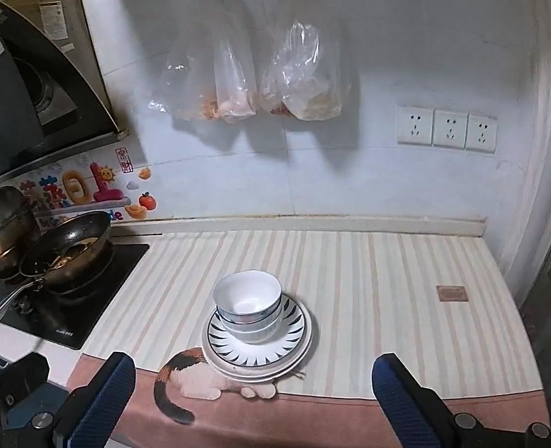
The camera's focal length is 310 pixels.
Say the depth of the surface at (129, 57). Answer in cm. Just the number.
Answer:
62.2
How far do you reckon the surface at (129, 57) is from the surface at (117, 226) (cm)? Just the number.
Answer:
56.3
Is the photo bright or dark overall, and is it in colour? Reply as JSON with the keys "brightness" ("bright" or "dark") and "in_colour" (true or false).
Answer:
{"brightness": "bright", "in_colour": true}
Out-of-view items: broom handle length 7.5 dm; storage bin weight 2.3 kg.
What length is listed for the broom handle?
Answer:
The broom handle's listed length is 7.5 dm.
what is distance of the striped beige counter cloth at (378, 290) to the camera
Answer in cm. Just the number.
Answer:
62.5
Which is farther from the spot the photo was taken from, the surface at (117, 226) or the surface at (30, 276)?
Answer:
surface at (117, 226)
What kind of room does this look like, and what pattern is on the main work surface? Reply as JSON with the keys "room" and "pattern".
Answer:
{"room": "kitchen", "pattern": "stripes"}
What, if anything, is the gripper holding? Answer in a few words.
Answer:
Nothing
